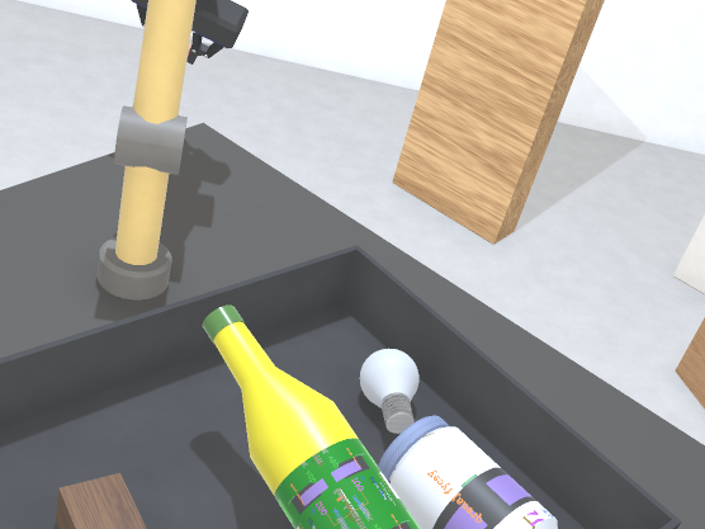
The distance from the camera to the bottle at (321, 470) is 29 in.
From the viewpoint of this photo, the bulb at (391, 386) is 36 in away.
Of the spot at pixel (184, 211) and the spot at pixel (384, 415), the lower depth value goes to the spot at pixel (384, 415).
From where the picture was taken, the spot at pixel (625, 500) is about 33 in away.
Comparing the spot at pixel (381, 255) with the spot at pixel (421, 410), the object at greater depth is the spot at pixel (381, 255).
